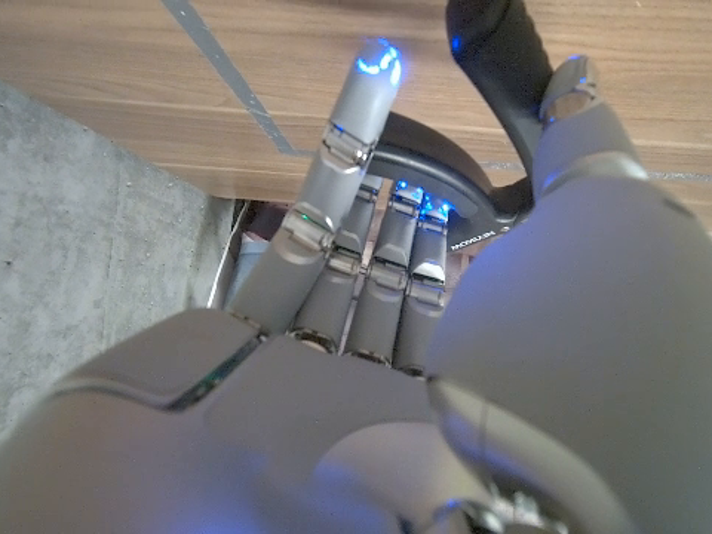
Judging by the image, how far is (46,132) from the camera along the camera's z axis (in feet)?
1.304

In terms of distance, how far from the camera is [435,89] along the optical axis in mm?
264

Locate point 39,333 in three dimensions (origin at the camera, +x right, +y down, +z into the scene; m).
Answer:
(-0.339, 0.067, 0.402)

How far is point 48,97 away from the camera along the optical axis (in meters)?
0.364

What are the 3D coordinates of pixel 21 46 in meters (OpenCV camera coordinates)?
(-0.250, -0.153, 0.289)

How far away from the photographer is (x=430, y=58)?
0.760 feet

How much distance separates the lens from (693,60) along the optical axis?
194 mm

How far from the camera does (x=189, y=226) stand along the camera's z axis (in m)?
0.663

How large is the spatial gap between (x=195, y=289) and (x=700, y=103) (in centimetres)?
76.2

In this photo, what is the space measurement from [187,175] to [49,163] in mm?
184

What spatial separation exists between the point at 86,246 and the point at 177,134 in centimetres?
17.8

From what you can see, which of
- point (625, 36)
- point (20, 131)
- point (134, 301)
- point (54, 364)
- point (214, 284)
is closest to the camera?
point (625, 36)

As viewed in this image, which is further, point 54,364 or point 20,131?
point 54,364

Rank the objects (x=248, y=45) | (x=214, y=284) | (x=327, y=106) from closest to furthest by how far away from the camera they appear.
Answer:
(x=248, y=45) < (x=327, y=106) < (x=214, y=284)

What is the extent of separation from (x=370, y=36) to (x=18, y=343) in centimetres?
44.1

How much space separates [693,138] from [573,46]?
0.199 meters

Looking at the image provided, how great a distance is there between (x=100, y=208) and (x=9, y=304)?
0.142 m

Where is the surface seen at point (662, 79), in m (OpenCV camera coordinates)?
(0.220, -0.125, 0.215)

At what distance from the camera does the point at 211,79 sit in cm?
29.5

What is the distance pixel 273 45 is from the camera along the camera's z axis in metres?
0.243

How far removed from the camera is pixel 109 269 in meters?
0.487

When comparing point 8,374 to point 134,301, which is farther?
point 134,301

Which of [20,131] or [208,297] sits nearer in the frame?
[20,131]
